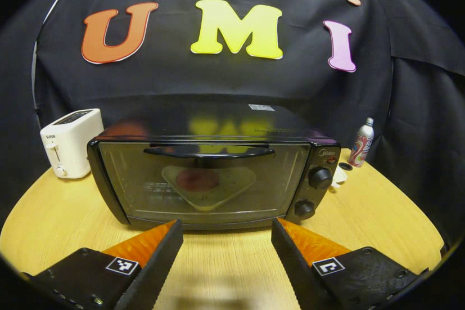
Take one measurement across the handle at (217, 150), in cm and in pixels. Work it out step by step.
Physical span ≈ 14.0 cm
Opposite edges: (144, 148), (274, 152)
Span in pixels = √((274 - 144)² + (152 - 148)²) = 130 px
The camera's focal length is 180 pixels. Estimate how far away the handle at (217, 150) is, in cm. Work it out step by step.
Distance = focal length · physical span / span in pixels = 180 · 14.0 / 130 = 19.4 cm
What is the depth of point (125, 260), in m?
0.067
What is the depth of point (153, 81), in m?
0.523
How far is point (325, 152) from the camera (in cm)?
20.1
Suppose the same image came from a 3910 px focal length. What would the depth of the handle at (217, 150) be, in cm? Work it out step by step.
Distance = focal length · physical span / span in pixels = 3910 · 14.0 / 130 = 421.1 cm
